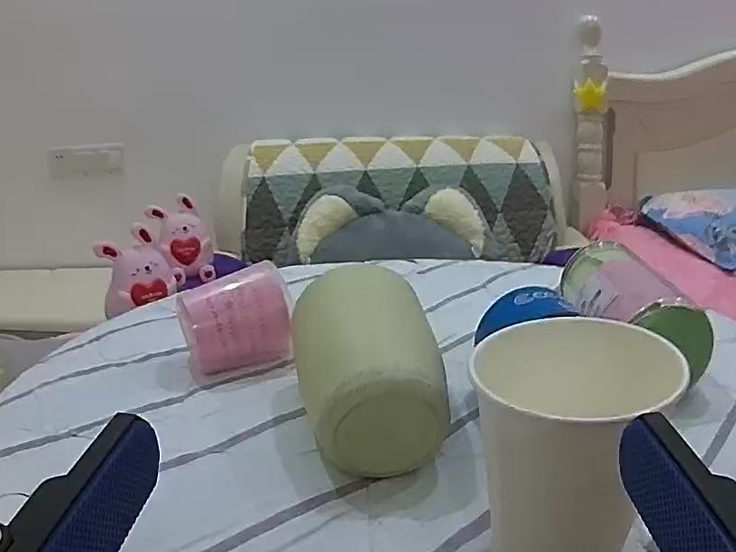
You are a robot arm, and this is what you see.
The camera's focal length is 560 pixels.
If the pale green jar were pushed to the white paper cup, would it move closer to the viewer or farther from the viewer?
Closer
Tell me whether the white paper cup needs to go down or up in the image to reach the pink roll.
Up
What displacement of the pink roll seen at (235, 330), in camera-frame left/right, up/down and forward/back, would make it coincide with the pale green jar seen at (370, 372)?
Right by 87 mm, down by 3 mm and back by 103 mm
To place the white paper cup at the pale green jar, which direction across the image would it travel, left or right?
Left
